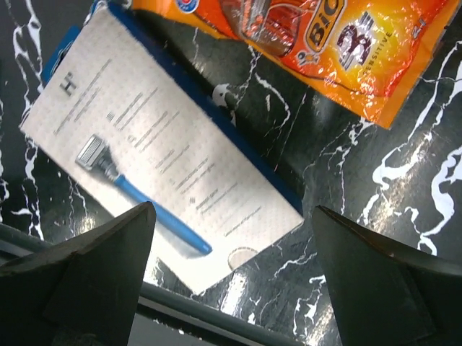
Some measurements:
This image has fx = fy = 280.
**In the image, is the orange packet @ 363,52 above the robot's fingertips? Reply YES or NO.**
YES.

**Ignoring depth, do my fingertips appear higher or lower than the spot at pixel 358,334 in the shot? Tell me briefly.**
In the shot, the fingertips appear higher than the spot at pixel 358,334.

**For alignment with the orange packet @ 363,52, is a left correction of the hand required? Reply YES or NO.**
NO

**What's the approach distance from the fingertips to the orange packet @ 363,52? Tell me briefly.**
Around 7.2 cm to go.

